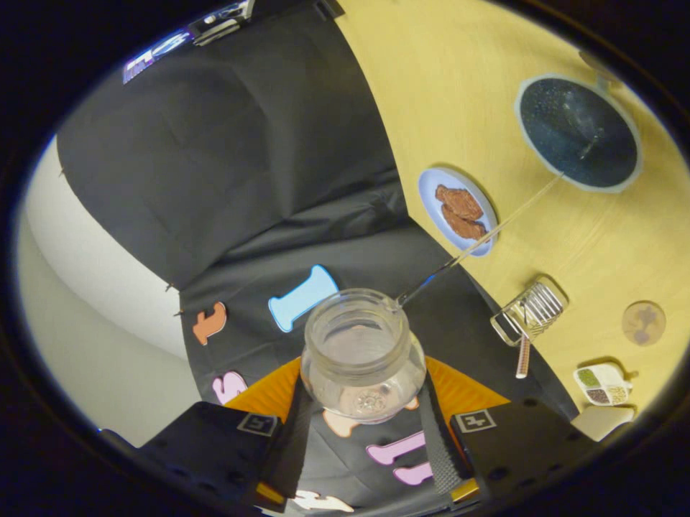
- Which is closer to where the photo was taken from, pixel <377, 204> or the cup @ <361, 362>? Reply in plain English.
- Closer: the cup @ <361, 362>
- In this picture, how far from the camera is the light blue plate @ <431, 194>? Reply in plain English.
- The depth is 44.9 cm.
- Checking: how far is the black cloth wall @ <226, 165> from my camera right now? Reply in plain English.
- That's 81.4 cm.
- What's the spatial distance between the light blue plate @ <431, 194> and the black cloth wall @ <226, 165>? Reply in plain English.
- Close to 81.6 cm.
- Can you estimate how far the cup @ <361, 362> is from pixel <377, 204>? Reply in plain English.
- Just about 89.7 cm.
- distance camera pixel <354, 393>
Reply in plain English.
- I'd estimate 9.5 cm.
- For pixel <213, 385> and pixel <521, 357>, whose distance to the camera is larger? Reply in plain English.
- Looks like pixel <213, 385>.
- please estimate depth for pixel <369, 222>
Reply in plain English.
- Estimated at 89.8 cm.
